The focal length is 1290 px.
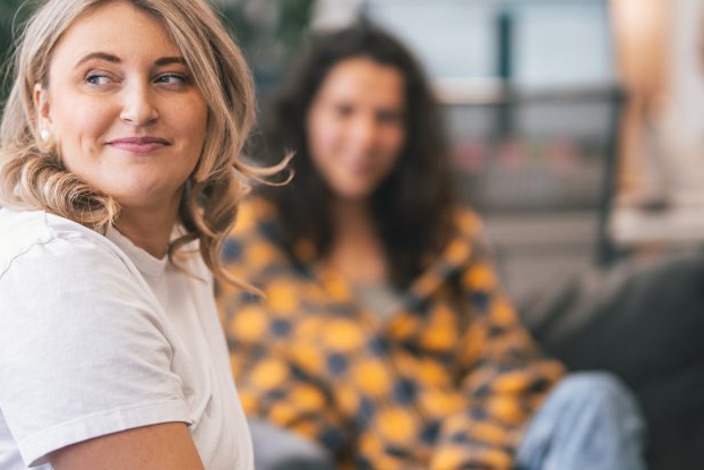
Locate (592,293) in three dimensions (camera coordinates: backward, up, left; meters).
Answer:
(-2.29, -0.10, -0.42)

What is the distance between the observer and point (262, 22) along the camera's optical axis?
404 cm

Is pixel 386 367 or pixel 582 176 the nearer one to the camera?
pixel 386 367

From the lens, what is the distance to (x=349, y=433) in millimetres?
1913

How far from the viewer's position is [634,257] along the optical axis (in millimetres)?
4002

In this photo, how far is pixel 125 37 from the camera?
0.95 meters

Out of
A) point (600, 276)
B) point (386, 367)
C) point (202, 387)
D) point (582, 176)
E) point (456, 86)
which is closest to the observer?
point (202, 387)

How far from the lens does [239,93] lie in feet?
3.32

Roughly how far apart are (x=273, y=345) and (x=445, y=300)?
327mm

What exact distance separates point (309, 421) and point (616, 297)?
695mm

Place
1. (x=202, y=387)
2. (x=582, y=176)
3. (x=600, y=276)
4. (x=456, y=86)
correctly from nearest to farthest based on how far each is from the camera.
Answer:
(x=202, y=387), (x=600, y=276), (x=582, y=176), (x=456, y=86)

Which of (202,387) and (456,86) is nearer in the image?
(202,387)

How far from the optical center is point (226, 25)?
1044 mm

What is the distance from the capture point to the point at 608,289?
7.49 ft

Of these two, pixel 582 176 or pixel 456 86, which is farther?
pixel 456 86

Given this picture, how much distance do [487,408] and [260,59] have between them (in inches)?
86.6

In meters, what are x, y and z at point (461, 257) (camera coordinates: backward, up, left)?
(-2.12, -0.04, -0.18)

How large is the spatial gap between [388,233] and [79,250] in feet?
4.16

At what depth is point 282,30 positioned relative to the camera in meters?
4.01

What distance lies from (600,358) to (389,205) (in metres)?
0.45

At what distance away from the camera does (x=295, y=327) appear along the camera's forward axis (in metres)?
1.94

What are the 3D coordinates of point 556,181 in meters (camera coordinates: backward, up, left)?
(-2.84, 0.12, -0.44)

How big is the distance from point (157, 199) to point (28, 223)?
112 millimetres
